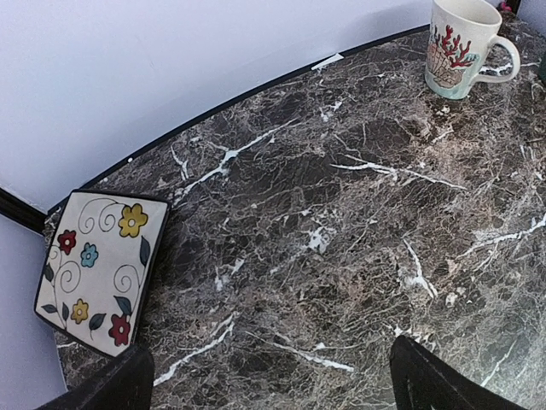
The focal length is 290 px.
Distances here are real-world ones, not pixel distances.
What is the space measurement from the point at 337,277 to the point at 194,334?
166 mm

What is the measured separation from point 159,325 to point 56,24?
37.7cm

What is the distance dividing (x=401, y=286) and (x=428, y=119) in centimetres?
22.8

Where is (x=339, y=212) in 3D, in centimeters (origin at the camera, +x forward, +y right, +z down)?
(31.8, 8.2, 0.7)

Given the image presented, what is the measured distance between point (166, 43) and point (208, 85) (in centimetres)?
9.9

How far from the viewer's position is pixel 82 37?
26.4 centimetres

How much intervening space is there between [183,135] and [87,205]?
0.599 feet

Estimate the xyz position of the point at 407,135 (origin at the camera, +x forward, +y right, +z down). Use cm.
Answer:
(33.9, 18.2, -9.1)

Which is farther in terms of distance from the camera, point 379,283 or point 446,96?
point 446,96

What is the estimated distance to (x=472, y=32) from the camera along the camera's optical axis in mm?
237

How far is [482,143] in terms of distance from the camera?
31.0 cm

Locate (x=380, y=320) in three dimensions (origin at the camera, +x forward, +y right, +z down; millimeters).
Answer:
(260, 113, 113)

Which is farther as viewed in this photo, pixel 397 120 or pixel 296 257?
pixel 397 120

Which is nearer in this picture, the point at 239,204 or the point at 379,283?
the point at 379,283

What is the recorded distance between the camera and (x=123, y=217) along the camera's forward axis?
36.4 cm

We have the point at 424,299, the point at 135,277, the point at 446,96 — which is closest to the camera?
the point at 424,299

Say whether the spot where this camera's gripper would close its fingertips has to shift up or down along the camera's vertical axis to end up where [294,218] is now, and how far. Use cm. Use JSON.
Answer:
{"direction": "up", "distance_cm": 4.1}

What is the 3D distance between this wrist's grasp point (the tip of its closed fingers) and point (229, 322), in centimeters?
21.5

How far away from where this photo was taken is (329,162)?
346 millimetres

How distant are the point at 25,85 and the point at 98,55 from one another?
0.362 ft

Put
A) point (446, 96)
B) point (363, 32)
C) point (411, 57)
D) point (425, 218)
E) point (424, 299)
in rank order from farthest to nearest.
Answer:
point (363, 32) → point (411, 57) → point (446, 96) → point (425, 218) → point (424, 299)

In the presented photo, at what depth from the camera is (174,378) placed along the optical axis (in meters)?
0.276

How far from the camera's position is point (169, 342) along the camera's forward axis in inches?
11.58

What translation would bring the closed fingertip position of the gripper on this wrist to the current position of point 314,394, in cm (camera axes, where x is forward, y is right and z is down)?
(15.1, 4.5, 12.9)

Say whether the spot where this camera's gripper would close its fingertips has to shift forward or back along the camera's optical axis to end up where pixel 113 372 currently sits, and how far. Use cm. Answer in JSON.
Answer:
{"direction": "back", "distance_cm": 2.5}

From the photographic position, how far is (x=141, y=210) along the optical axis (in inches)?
14.11

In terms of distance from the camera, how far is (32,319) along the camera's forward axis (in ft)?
1.117
